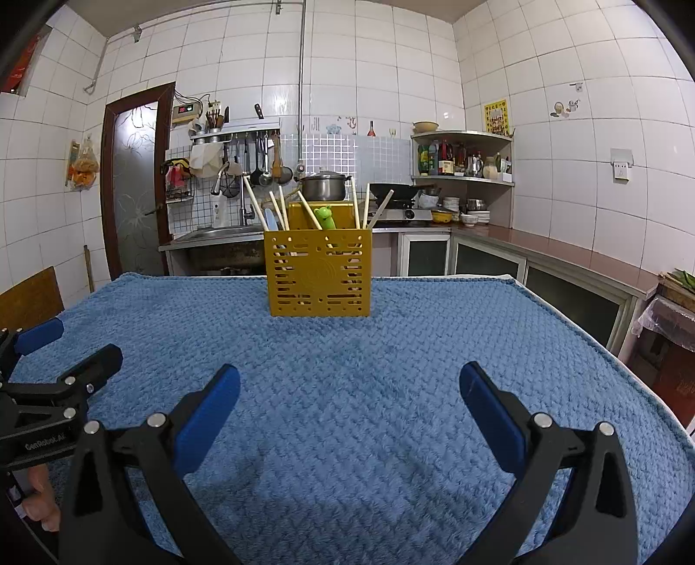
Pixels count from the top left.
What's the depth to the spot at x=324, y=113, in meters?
1.535 m

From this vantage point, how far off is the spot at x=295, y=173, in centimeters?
158.7 cm

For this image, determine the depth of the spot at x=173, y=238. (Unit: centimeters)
154.3 cm

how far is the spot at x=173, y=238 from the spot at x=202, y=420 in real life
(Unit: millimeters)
1905 mm

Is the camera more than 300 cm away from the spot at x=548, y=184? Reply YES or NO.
NO

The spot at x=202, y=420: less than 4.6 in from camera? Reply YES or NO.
YES

